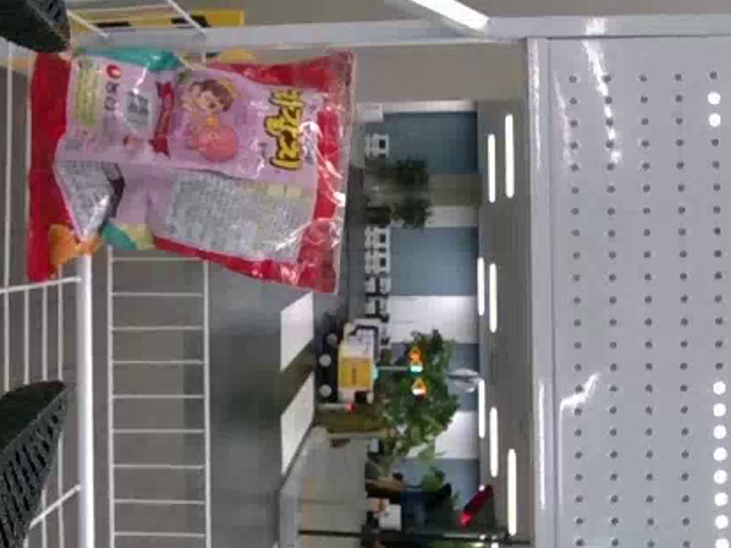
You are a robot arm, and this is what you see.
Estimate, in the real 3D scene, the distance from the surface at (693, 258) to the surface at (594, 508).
0.19 m.
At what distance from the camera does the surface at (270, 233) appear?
0.48 m.
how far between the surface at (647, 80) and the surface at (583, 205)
0.10 m.
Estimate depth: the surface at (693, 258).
0.51 m.
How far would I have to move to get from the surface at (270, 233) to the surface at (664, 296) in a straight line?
0.29 m.
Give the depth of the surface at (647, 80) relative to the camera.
0.50 m.
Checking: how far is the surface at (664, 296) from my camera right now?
0.51 m.
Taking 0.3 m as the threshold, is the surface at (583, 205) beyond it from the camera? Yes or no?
Yes.
